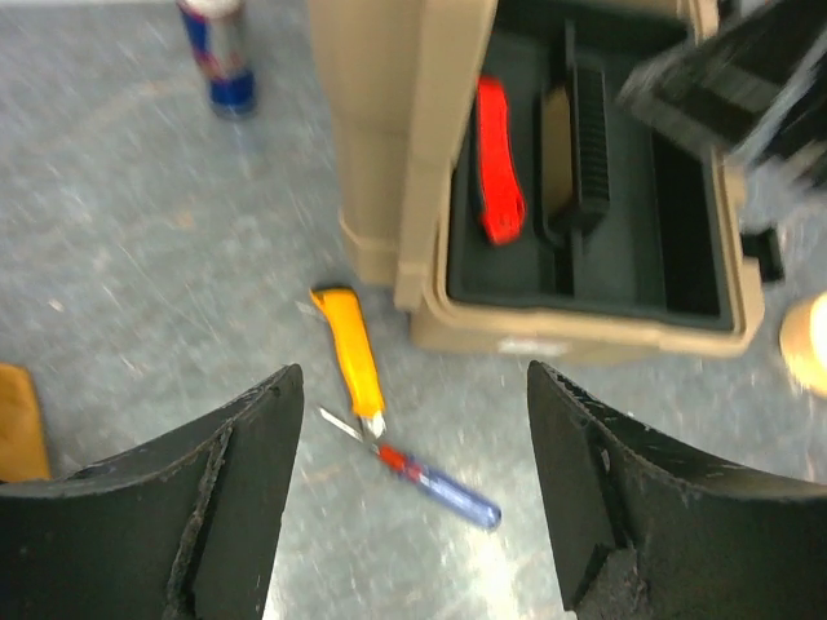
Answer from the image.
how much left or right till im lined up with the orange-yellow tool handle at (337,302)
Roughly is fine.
Should be 0.07 m left.

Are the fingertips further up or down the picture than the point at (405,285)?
The fingertips are further down in the picture.

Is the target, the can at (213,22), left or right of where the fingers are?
Left, that's it.

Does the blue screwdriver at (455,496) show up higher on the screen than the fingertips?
No.

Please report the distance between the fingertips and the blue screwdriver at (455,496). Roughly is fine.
0.32 m, roughly.

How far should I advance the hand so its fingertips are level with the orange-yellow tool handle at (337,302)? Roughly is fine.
Approx. 0.22 m.

